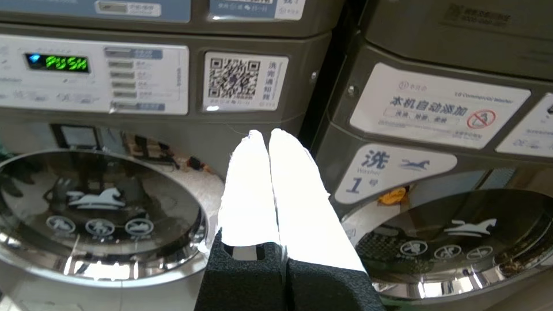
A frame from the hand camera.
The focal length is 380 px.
the small square code sticker located at 243,77 z distance from camera (metres): 0.463
width of the small square code sticker located at 243,77 in scene (metres): 0.098
